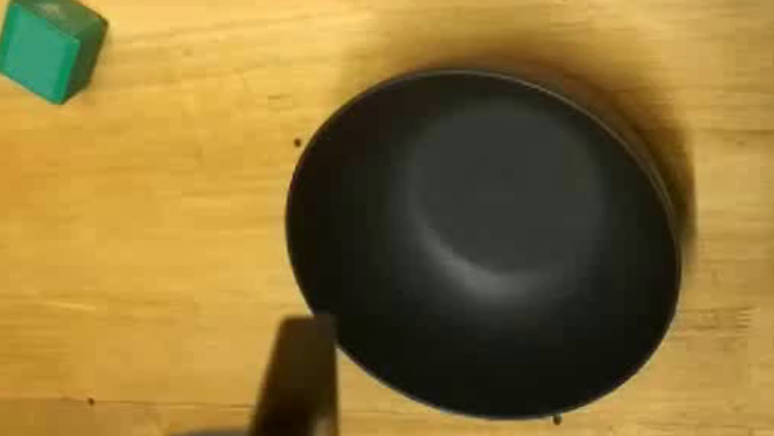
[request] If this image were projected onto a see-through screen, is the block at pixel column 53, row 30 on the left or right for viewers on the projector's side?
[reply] left
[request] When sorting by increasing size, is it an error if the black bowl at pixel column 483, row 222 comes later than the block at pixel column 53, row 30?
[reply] no
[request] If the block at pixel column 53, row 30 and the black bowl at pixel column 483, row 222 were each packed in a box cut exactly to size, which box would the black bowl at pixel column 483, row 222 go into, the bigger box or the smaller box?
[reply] the bigger box
